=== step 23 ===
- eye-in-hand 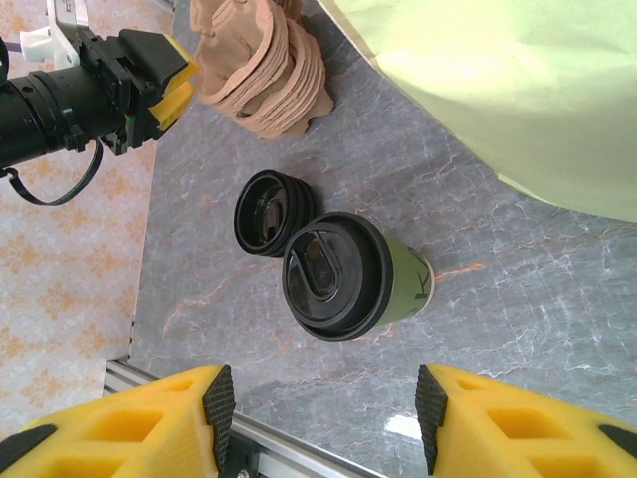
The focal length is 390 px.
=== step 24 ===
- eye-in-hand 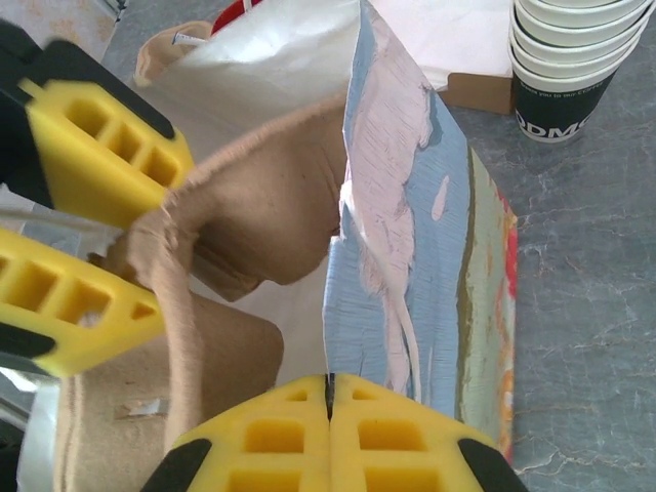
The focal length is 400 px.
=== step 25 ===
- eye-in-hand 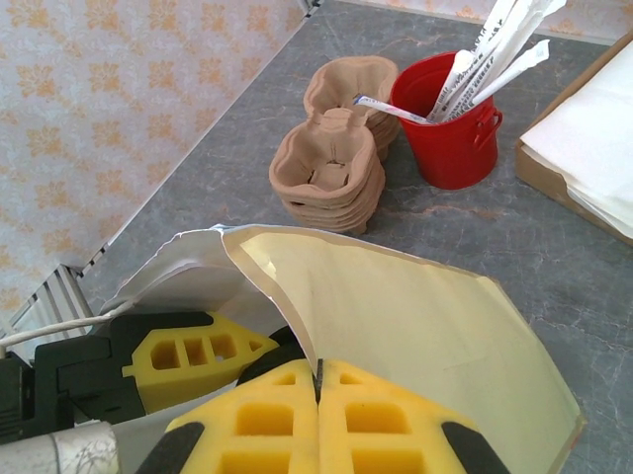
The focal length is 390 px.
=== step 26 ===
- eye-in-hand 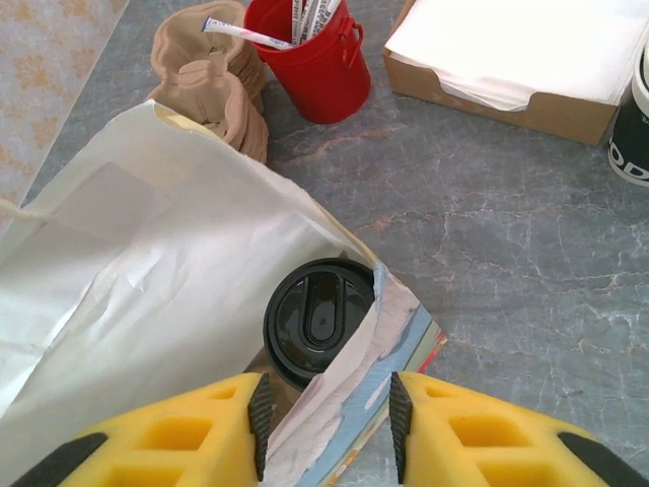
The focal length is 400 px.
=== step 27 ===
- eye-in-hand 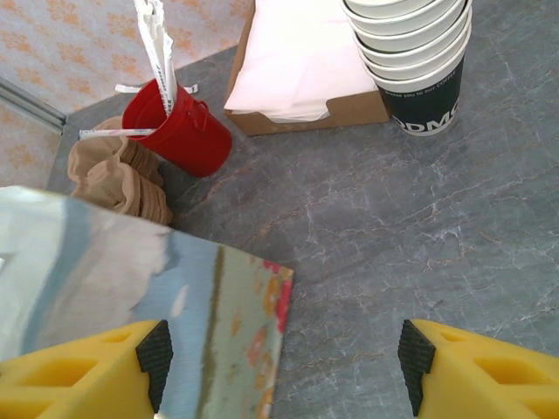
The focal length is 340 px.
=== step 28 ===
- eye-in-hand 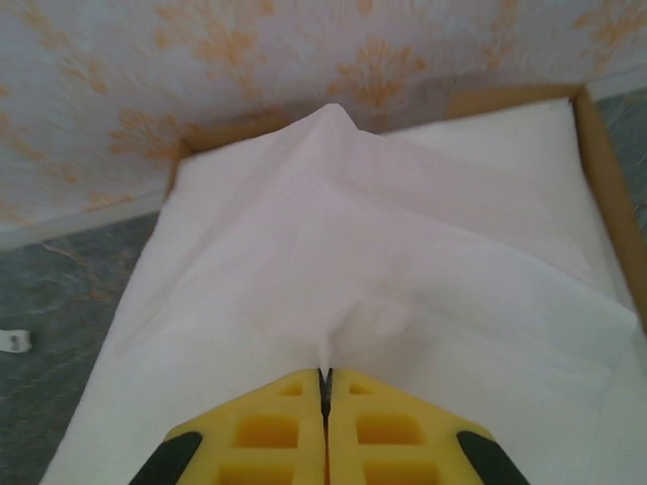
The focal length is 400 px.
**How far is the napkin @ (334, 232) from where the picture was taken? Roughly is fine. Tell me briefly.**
Maybe 17cm.

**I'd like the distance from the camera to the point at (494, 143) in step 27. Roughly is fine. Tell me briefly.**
It's 34cm away.

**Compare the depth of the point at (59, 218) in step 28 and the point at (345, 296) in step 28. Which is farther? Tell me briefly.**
The point at (59, 218) in step 28, by depth.

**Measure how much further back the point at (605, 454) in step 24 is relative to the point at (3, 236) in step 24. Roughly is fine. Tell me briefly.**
Roughly 22cm farther from the camera.

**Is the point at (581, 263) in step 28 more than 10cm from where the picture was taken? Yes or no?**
yes

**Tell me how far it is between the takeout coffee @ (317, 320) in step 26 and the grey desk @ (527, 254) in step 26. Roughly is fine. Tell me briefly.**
20cm

